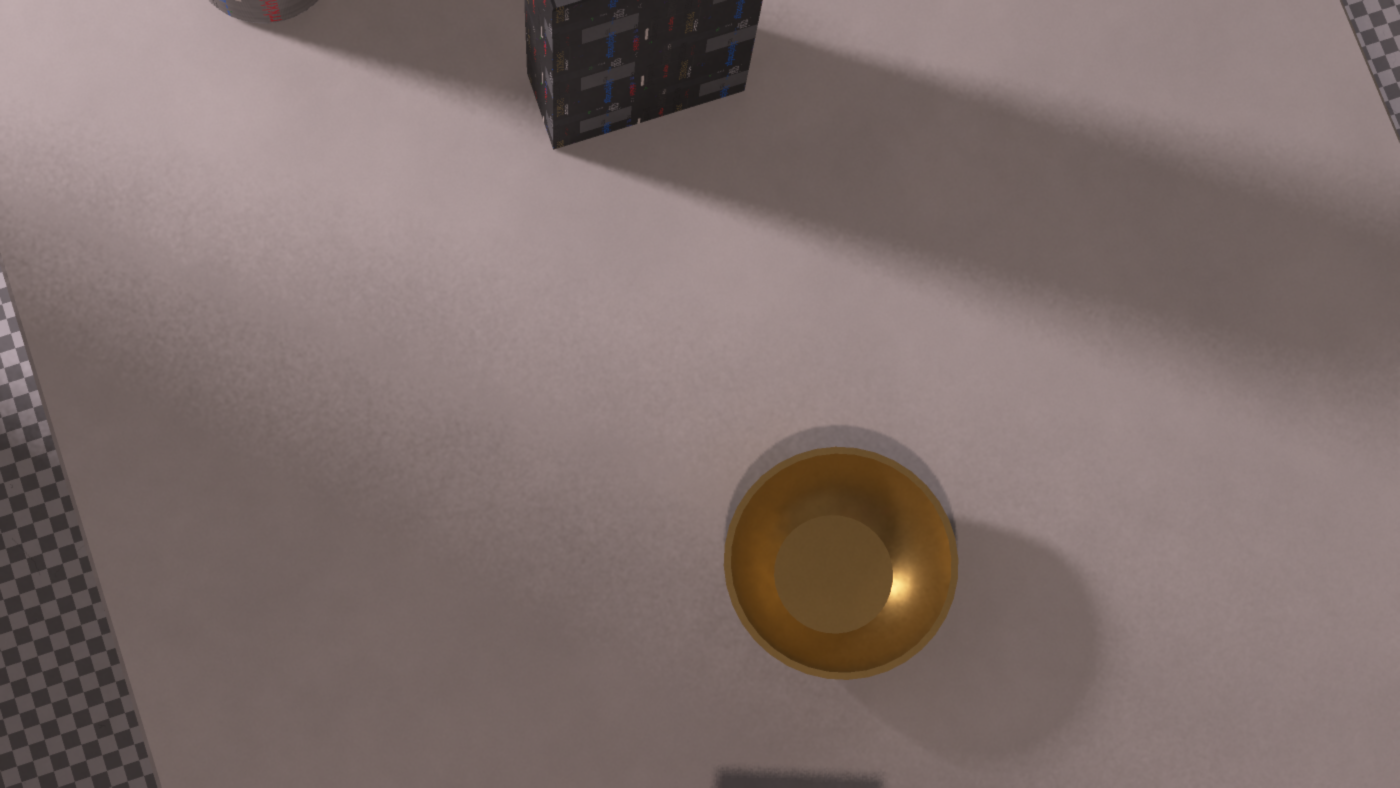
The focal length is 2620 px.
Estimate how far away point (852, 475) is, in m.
1.124
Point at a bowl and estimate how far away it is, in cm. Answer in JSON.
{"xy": [841, 563], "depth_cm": 113.1}
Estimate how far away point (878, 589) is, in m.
1.129
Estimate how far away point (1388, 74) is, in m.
1.858
